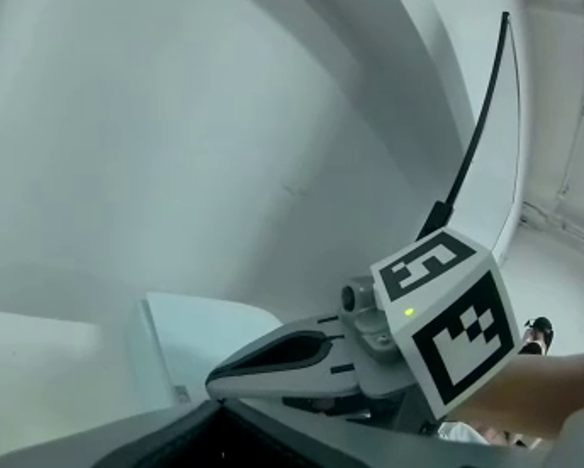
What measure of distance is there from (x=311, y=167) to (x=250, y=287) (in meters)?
0.346

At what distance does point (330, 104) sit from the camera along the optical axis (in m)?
0.619

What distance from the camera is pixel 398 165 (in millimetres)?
902

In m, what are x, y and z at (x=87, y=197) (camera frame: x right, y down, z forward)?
(-0.330, -0.075, 0.337)

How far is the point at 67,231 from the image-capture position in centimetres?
32.6

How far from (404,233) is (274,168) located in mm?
772

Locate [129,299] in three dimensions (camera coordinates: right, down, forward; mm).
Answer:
(-334, 132, 447)

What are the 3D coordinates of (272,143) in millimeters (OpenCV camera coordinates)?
(-36, -196, 552)

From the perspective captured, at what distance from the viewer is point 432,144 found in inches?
38.58

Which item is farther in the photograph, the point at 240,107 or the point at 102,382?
the point at 240,107

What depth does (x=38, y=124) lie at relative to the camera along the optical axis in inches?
9.94

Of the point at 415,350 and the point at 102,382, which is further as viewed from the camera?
the point at 102,382

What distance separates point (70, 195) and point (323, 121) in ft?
1.848

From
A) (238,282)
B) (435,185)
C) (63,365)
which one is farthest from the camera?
(435,185)

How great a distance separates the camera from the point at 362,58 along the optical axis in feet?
2.073

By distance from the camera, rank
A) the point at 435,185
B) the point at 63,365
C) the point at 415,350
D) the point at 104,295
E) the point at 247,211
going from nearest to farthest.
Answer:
the point at 415,350 → the point at 63,365 → the point at 104,295 → the point at 247,211 → the point at 435,185

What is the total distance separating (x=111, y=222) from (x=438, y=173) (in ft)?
4.099

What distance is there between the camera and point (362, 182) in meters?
0.807

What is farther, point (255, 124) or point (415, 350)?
point (255, 124)

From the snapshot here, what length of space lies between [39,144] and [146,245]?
0.853 feet

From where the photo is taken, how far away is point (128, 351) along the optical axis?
22.9 centimetres

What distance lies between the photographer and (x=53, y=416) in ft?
0.376

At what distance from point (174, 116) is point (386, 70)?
1.976ft
